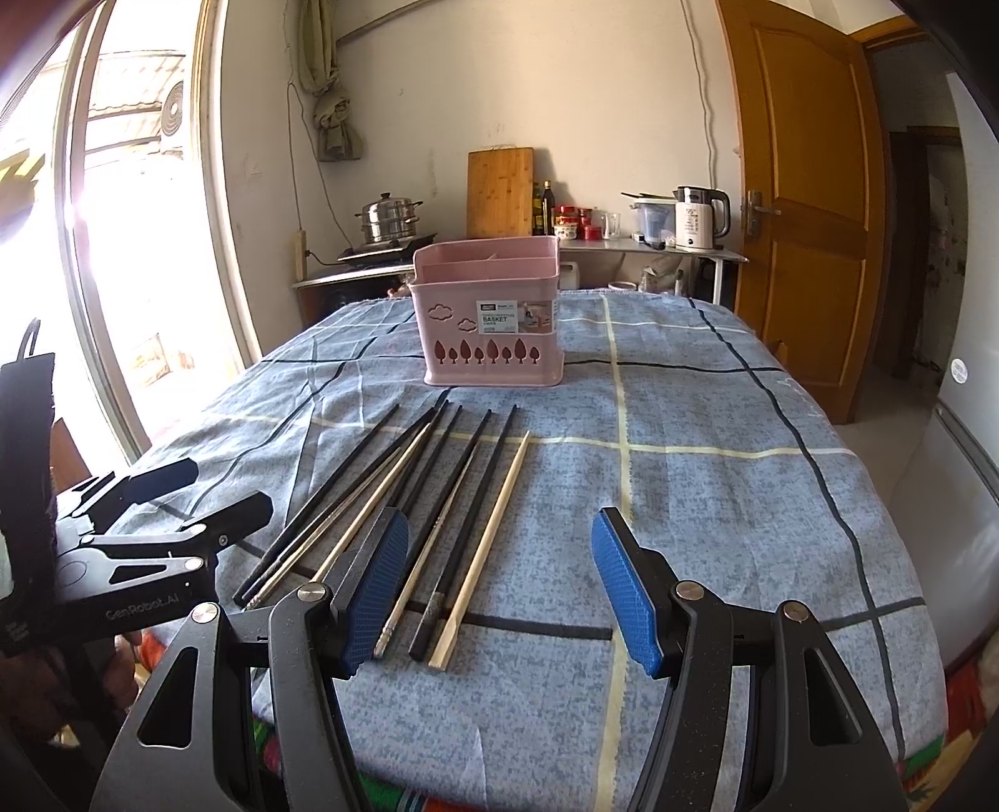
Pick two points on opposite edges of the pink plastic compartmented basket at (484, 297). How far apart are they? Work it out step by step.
Physical span ~ 13.8 cm
Opposite edges: (416, 317), (556, 310)
Span in the image = sqrt((556 - 416)**2 + (317 - 310)**2) = 140 px
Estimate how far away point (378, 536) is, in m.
0.096
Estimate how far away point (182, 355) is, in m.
2.742
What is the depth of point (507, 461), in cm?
28.4
